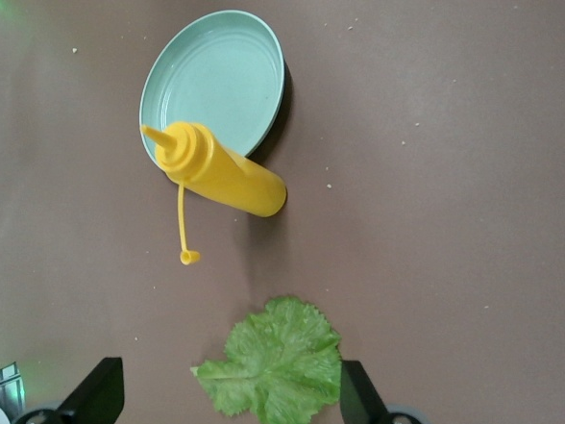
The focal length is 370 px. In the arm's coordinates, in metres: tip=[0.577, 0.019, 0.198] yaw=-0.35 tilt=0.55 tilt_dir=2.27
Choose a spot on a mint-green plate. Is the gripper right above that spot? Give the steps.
Mint-green plate: pixel (217, 76)
Going straight down, the gripper lands at: (348, 324)
Error right in the image ≈ -0.143 m
Error up in the image ≈ 0.285 m
Image right, in the arm's axes = (cos(yaw), sin(yaw)) = (cos(-0.35), sin(-0.35)) = (0.939, -0.343)
Image up, in the arm's axes = (-sin(yaw), cos(yaw)) = (0.343, 0.939)
Move = error right × image right + error up × image up = -0.143 × (0.939, -0.343) + 0.285 × (0.343, 0.939) = (-0.037, 0.317) m
Goal = tip + move = (0.577, 0.019) + (-0.037, 0.317) = (0.540, 0.336) m
Length of the move = √((-0.037)² + 0.317²) = 0.319 m
Lined up (within 0.02 m)? 0.319 ≥ 0.02, so no
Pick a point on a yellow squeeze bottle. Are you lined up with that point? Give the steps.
Yellow squeeze bottle: pixel (190, 154)
Going straight down, the gripper lands at: (348, 324)
Error right in the image ≈ -0.067 m
Error up in the image ≈ 0.127 m
Image right, in the arm's axes = (cos(yaw), sin(yaw)) = (cos(-0.35), sin(-0.35)) = (0.939, -0.343)
Image up, in the arm's axes = (-sin(yaw), cos(yaw)) = (0.343, 0.939)
Move = error right × image right + error up × image up = -0.067 × (0.939, -0.343) + 0.127 × (0.343, 0.939) = (-0.019, 0.142) m
Goal = tip + move = (0.577, 0.019) + (-0.019, 0.142) = (0.558, 0.161) m
Length of the move = √((-0.019)² + 0.142²) = 0.143 m
Lined up (within 0.02 m)? 0.143 ≥ 0.02, so no
